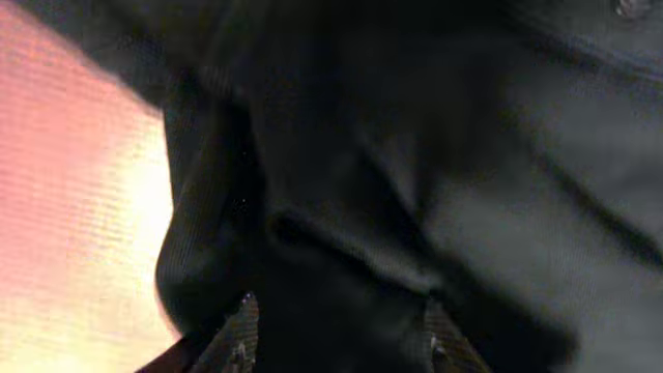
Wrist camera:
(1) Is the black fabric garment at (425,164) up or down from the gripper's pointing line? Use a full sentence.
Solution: In the tool frame, the vertical direction toward the black fabric garment at (425,164) is up.
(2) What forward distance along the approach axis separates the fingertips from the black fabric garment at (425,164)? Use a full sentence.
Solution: In the pointing direction, the distance still to close between the jaws and the black fabric garment is 3.1 centimeters.
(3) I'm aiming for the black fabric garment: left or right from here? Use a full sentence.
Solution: The side of the gripper that the black fabric garment is on is the right.
